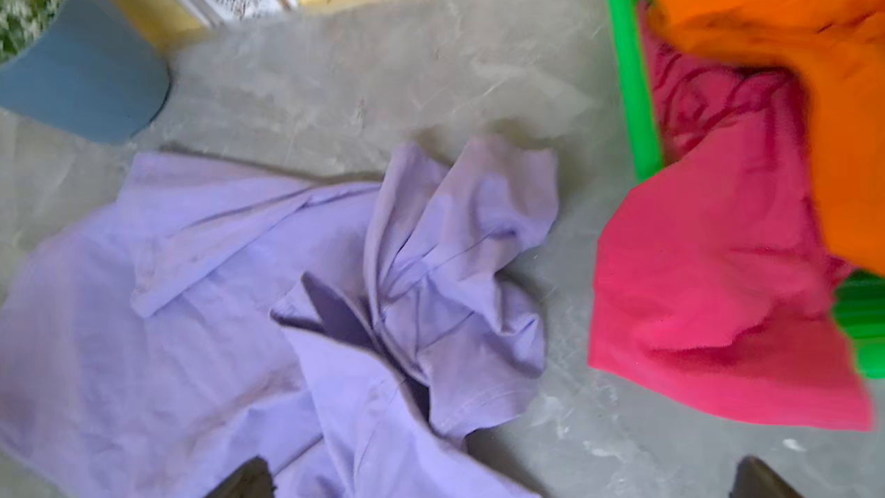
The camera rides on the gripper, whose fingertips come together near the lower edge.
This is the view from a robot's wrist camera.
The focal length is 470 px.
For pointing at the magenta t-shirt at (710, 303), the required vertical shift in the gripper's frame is down.
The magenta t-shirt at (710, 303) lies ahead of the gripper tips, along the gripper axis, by 13.2 cm.
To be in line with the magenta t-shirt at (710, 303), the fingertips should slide 11.4 cm right.
